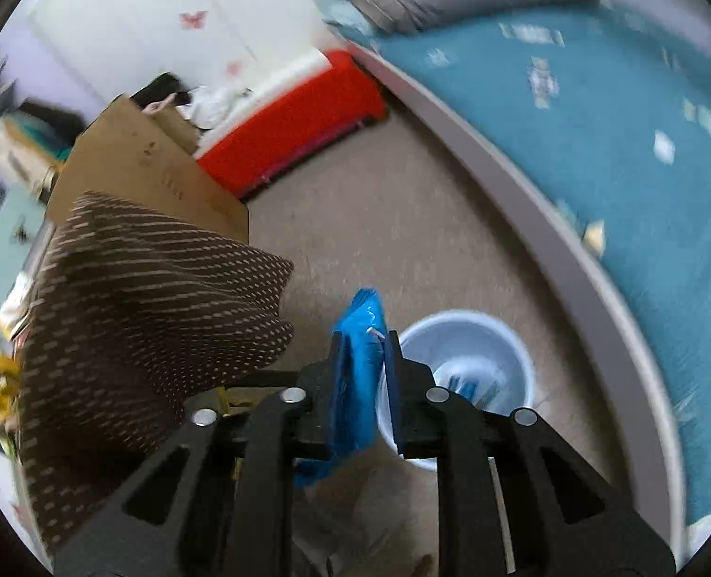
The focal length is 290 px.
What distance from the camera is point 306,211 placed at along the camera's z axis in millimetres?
1073

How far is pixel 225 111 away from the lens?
38.69 inches

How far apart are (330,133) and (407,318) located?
0.83 meters

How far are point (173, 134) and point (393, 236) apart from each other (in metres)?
0.96

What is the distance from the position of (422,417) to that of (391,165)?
103.4cm

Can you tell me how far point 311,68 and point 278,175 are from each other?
1.773ft

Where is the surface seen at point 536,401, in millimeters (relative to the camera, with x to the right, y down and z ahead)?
(398, 262, 519)

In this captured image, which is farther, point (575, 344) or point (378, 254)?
point (378, 254)

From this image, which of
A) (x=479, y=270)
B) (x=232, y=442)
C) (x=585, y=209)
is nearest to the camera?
(x=232, y=442)

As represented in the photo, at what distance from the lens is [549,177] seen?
0.898 ft

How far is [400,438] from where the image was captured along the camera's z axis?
0.07 metres

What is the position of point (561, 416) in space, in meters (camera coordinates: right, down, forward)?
(0.449, 0.296, 0.474)

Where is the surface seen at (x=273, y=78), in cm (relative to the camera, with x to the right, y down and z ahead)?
(-36.3, -89.3, 96.8)

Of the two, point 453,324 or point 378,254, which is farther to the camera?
point 378,254

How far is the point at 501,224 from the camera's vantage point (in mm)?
708

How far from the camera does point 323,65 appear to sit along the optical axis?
851 mm

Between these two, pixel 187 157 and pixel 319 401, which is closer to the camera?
pixel 319 401

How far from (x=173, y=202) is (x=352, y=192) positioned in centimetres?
64.0

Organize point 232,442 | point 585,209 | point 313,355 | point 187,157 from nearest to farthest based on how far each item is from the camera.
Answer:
point 232,442, point 585,209, point 313,355, point 187,157

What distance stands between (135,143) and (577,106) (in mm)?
1153

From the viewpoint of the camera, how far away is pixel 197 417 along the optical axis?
0.220ft

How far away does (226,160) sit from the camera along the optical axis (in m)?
1.03

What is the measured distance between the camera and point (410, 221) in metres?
0.85
